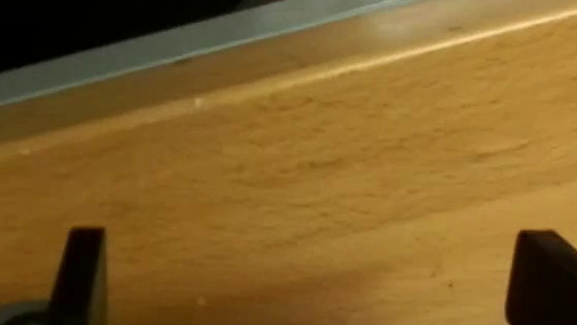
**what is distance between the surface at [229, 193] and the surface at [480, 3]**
0.095 m.

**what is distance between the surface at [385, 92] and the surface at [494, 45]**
0.032 m.

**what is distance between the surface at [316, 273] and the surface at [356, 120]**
0.054 m.

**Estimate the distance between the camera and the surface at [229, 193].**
0.226 m.

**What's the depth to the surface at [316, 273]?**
0.246 m.

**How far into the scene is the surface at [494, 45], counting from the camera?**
0.222 m.

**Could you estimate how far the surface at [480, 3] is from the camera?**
0.240 m.

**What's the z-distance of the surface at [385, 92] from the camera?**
0.221 m.

